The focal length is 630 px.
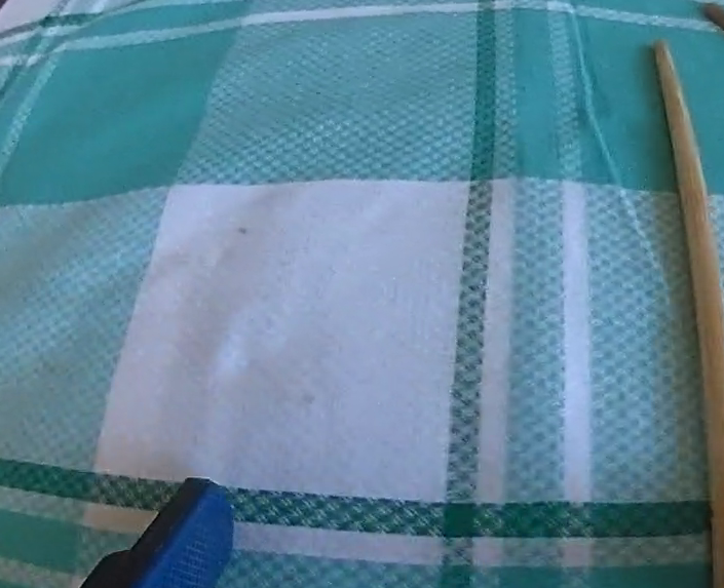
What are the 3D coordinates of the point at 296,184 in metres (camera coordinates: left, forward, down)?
(0.017, 0.157, -0.027)

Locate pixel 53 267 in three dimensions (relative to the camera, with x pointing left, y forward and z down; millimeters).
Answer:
(85, 159, -8)

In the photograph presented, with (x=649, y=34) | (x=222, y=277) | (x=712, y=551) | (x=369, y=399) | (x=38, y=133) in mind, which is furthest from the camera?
(x=38, y=133)

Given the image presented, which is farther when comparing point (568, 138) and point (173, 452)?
point (568, 138)

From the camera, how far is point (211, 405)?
0.429 ft

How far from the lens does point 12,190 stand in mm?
178

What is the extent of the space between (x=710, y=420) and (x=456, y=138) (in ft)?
0.30

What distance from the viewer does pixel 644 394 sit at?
0.381 feet

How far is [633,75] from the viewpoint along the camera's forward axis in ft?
0.53

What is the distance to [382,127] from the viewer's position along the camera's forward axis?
0.533ft

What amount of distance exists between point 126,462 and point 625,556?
0.10 metres

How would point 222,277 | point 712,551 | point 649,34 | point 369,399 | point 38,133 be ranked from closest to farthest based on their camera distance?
point 712,551 → point 369,399 → point 222,277 → point 649,34 → point 38,133

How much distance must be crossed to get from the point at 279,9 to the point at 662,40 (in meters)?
0.12

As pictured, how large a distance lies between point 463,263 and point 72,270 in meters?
0.10

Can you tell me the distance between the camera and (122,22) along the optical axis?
0.21 m

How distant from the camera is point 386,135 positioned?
0.16m

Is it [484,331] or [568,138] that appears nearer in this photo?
[484,331]

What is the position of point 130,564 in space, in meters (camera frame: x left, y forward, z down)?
(0.037, 0.087, 0.040)

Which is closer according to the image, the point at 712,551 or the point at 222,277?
the point at 712,551

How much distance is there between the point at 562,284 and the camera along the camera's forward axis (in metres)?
0.13

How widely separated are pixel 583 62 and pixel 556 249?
0.07 m

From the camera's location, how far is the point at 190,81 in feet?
0.61

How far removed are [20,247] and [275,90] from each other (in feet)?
0.29
